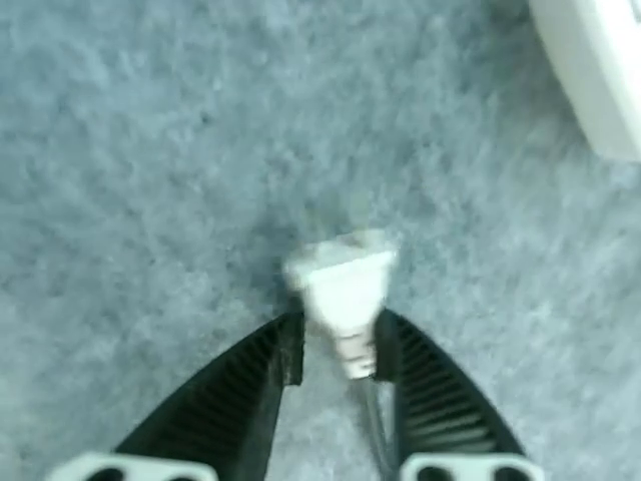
Input: Tell me the distance from the viewpoint to point [265, 321].
[A] 252 millimeters [B] 118 millimeters
Output: B
Input: Quick one: depth of point [73, 324]?
[A] 114 millimeters [B] 54 millimeters
Output: A
Input: Does the camera see point [182, 244] at a greater distance than point [570, 374]?
[A] No [B] Yes
Output: A
Input: Estimate how far from the lens point [553, 163] is.
[A] 112 millimeters [B] 68 millimeters
Output: A
